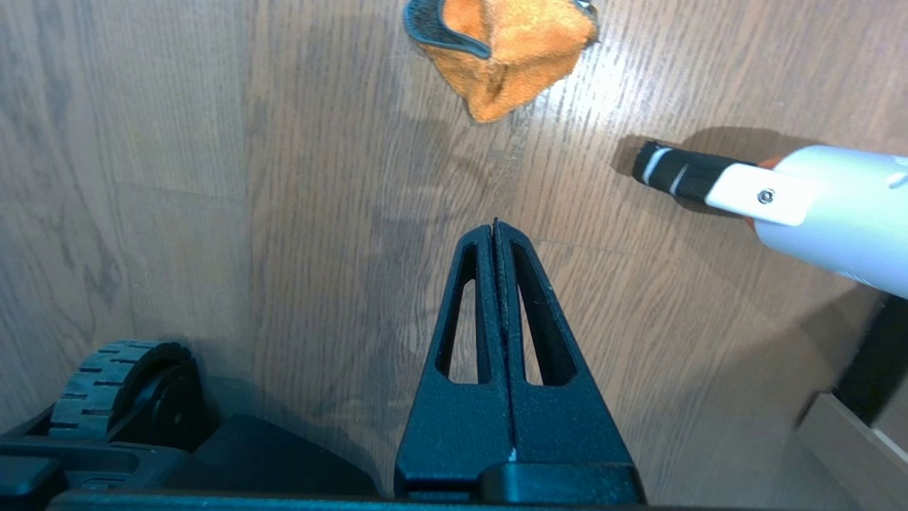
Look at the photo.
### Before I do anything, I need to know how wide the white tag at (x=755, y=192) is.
3.2 centimeters.

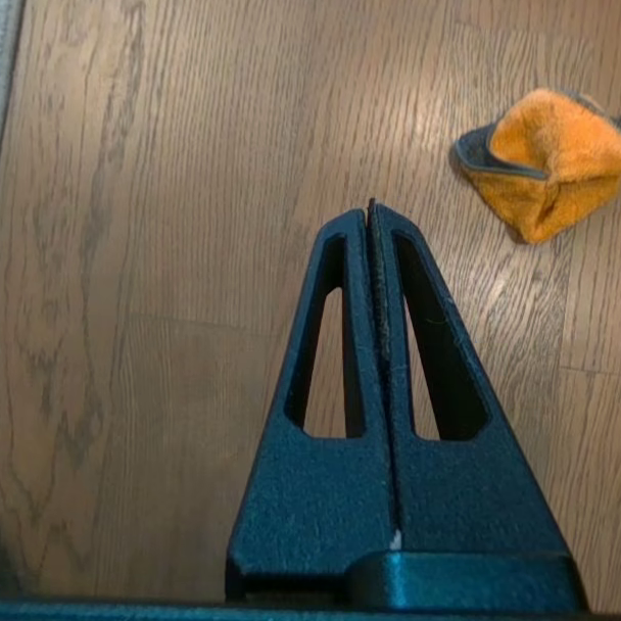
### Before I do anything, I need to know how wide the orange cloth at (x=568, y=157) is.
11.6 centimeters.

